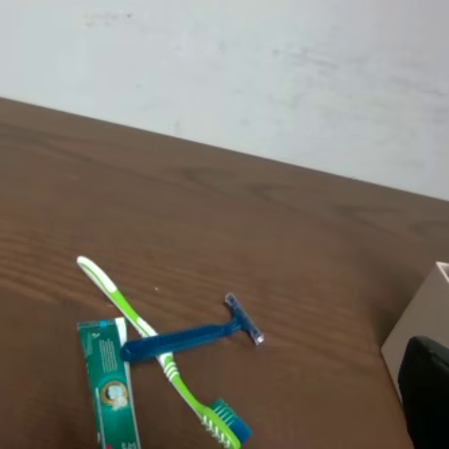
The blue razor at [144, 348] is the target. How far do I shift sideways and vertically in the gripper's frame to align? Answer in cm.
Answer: In the gripper's own frame, pointing the fingers straight at the blue razor at [144, 348] calls for a shift of 2.4 centimeters to the left and 13.9 centimeters down.
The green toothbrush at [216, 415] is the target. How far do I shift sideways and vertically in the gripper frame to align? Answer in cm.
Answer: Go 2.2 centimeters to the right and 15.9 centimeters down.
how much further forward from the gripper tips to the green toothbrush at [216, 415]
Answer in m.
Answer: The green toothbrush at [216, 415] is 0.112 meters ahead.
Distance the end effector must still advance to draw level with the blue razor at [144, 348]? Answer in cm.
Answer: It's 14.9 centimeters.
